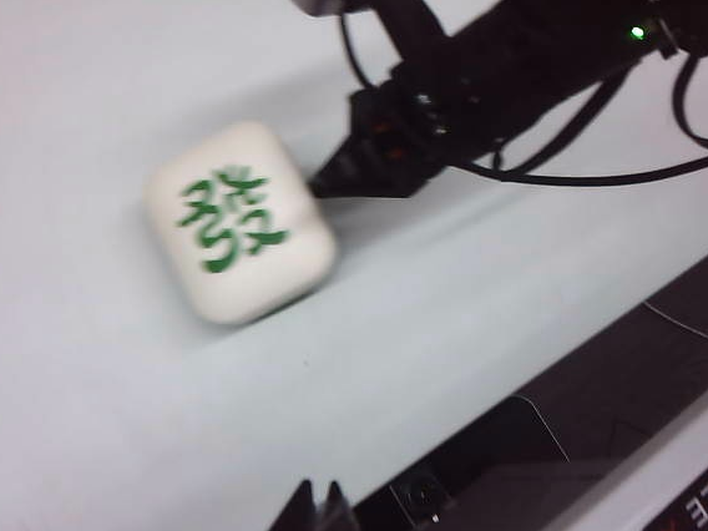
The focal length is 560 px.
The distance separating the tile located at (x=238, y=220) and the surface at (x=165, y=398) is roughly 11.6 cm.
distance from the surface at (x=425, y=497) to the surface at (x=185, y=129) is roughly 67.9 cm
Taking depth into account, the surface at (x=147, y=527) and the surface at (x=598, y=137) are 42.4 cm apart.
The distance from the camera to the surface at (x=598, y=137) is 45.8 cm.
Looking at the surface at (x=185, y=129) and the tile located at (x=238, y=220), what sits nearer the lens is the tile located at (x=238, y=220).
